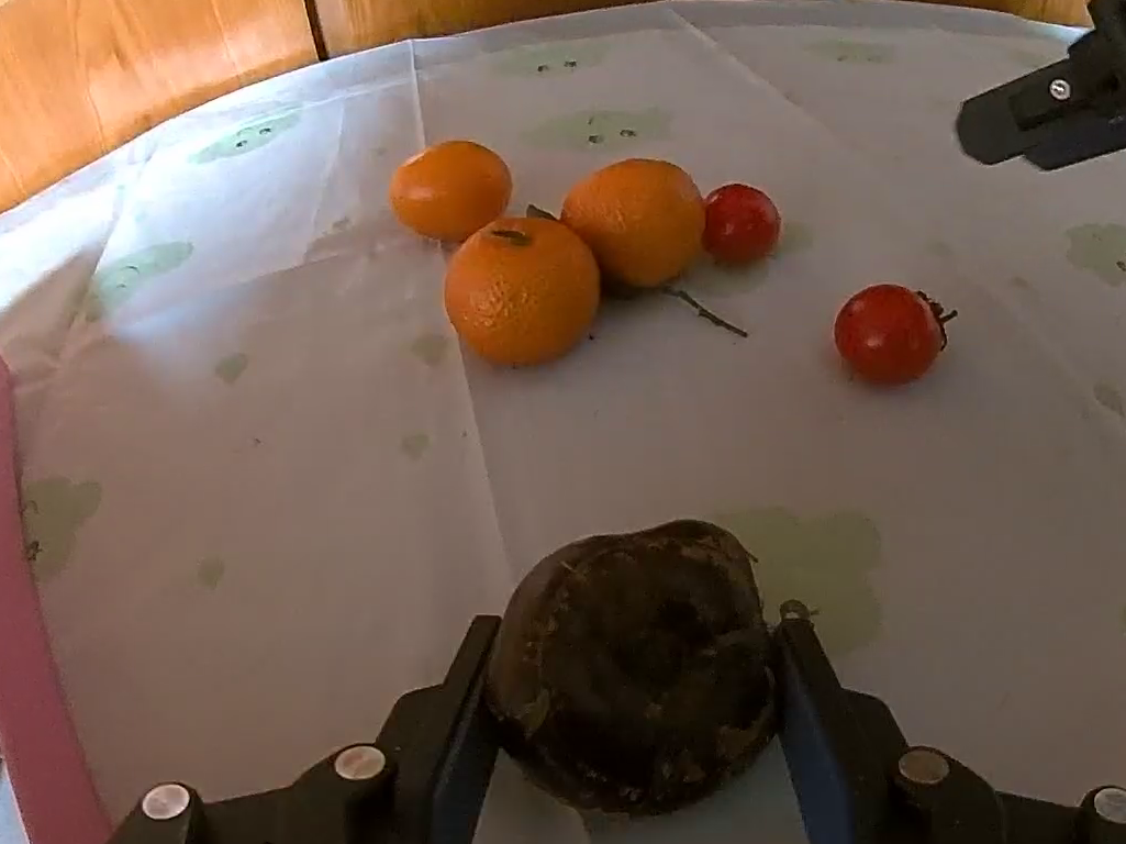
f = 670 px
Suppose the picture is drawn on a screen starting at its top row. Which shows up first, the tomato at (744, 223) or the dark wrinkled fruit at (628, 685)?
the tomato
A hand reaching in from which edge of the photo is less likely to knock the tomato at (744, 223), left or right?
left
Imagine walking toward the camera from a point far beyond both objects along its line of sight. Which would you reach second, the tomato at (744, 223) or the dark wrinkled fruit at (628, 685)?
the dark wrinkled fruit
